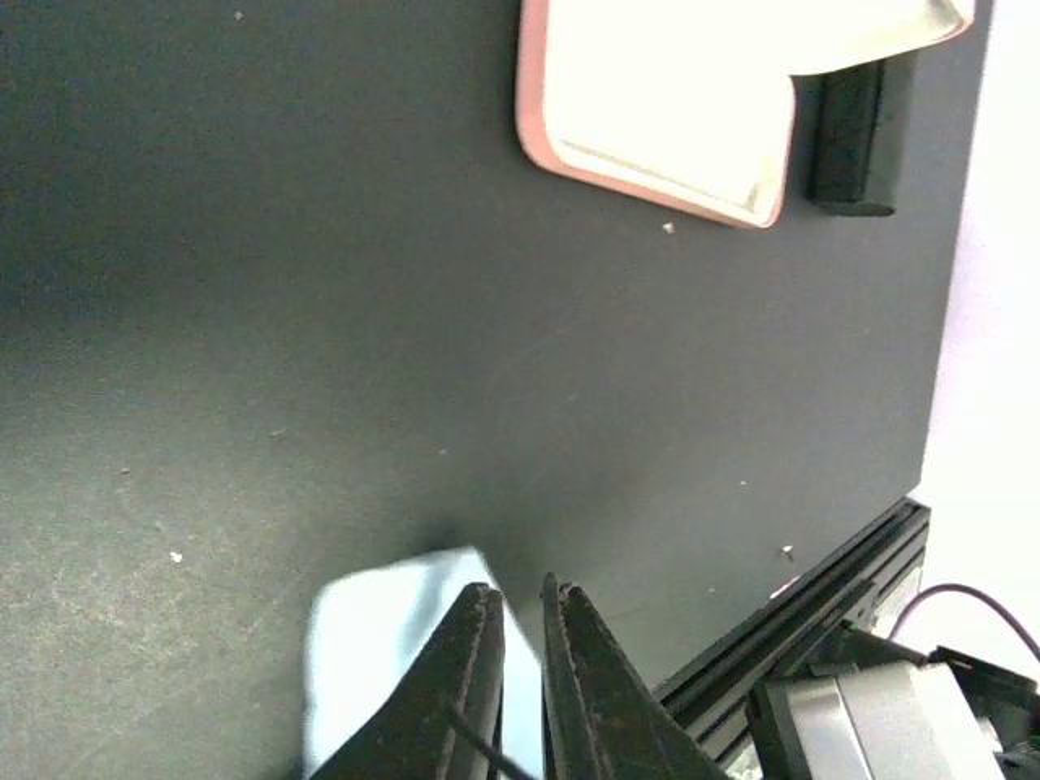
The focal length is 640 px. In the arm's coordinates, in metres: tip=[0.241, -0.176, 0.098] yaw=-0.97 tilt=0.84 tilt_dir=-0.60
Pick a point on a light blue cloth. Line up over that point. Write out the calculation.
Light blue cloth: at (374, 618)
Going straight down, the gripper lands at: (263, 481)
Gap right in the image ≈ 0.030 m
Gap up in the image ≈ -0.048 m
Image right, in the arm's axes = (cos(yaw), sin(yaw)) = (cos(-0.97), sin(-0.97)) = (0.565, -0.825)
Image up, in the arm's axes = (-sin(yaw), cos(yaw)) = (0.825, 0.565)
Move = gap right × image right + gap up × image up = 0.030 × (0.565, -0.825) + (-0.048) × (0.825, 0.565) = (-0.023, -0.052) m
New position = tip + move = (0.241, -0.176) + (-0.023, -0.052) = (0.218, -0.228) m
Length of the move = √((-0.023)² + (-0.052)²) = 0.057 m
Lined up before moving (within 0.02 m)? 0.057 ≥ 0.02, so no
